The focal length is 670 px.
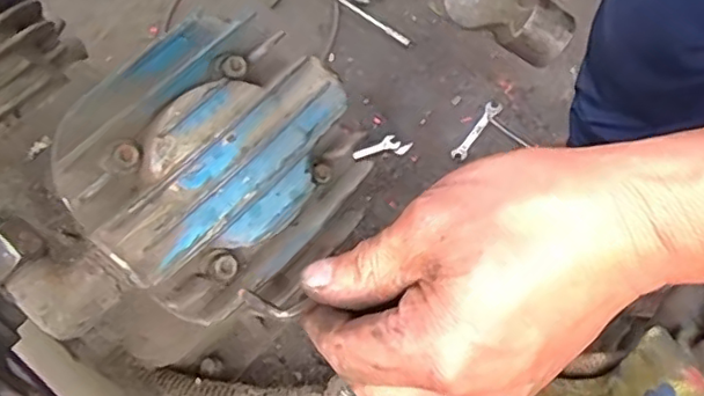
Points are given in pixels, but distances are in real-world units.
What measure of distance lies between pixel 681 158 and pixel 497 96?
1060 mm

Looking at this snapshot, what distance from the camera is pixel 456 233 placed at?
208mm

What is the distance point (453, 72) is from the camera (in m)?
1.28

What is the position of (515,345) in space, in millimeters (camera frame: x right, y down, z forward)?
(49, 44, 200)

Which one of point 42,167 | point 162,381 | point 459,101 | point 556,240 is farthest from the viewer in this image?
point 459,101

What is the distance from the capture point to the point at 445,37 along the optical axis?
1.33 metres

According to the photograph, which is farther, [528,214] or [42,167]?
[42,167]

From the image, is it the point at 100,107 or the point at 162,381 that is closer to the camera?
the point at 100,107

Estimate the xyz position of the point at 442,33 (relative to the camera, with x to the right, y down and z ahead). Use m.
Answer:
(0.181, -0.329, 1.333)

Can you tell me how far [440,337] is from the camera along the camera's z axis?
199 mm

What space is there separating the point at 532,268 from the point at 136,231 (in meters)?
0.15

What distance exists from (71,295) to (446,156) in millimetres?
961

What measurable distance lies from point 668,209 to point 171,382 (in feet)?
1.21

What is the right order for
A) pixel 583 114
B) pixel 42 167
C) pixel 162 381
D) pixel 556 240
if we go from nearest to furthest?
pixel 556 240 < pixel 42 167 < pixel 162 381 < pixel 583 114

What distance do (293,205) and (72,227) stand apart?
16.5 cm

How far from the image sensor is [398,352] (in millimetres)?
209

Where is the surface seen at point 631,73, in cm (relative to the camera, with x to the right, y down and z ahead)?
(25.5, -11.3, 60.8)

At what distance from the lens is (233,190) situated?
27.6cm

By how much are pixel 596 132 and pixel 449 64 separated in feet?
2.10

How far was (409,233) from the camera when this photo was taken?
8.69 inches

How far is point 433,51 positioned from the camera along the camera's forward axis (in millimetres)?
1318

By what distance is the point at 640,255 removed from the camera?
202 mm
